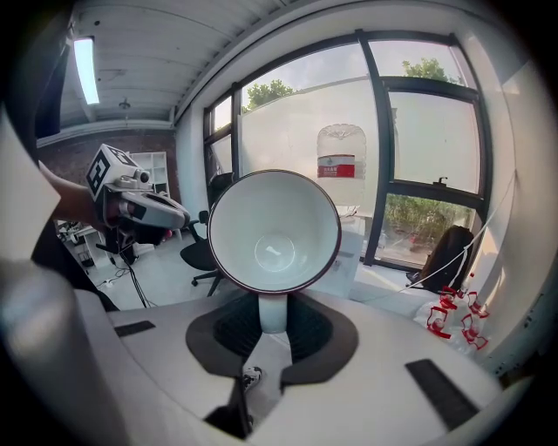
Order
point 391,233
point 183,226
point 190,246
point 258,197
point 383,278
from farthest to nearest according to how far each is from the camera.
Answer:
point 190,246 > point 391,233 > point 383,278 > point 183,226 > point 258,197

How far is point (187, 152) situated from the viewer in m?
2.123

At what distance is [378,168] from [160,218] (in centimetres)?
117.1

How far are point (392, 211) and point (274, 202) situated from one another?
121.2 centimetres

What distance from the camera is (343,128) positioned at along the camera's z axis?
48.6 cm

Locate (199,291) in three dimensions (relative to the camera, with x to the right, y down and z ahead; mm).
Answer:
(-861, 770, 1215)

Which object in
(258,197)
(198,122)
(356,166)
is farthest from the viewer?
(198,122)

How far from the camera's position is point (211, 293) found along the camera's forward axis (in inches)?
43.40

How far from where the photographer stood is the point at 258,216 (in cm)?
10.0

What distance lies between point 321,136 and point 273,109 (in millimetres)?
1161

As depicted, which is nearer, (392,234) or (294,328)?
(294,328)

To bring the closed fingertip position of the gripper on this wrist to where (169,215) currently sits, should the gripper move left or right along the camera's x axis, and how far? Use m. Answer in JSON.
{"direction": "left", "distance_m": 0.140}

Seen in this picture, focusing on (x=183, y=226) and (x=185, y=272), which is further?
(x=185, y=272)

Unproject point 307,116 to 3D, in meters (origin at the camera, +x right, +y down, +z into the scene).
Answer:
(0.292, -1.044, 1.087)

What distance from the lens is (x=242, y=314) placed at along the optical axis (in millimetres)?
68

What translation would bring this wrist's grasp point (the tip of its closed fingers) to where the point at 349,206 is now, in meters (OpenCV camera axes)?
(0.349, -0.126, 0.479)

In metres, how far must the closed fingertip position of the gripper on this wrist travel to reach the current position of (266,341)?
1.065

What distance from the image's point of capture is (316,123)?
1.060 metres

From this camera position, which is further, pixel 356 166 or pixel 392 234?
pixel 392 234

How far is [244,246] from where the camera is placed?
95 millimetres

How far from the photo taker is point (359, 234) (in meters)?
0.520

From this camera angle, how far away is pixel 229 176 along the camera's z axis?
1223 mm

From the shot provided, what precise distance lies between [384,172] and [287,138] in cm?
100.5

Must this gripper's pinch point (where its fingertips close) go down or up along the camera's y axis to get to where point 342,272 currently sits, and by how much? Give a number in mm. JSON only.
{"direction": "down", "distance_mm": 212}

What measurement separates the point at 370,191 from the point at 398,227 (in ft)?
1.335

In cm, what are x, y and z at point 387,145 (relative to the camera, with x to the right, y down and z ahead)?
(79.0, -54.4, 70.8)

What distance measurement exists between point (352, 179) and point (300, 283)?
23.55 inches
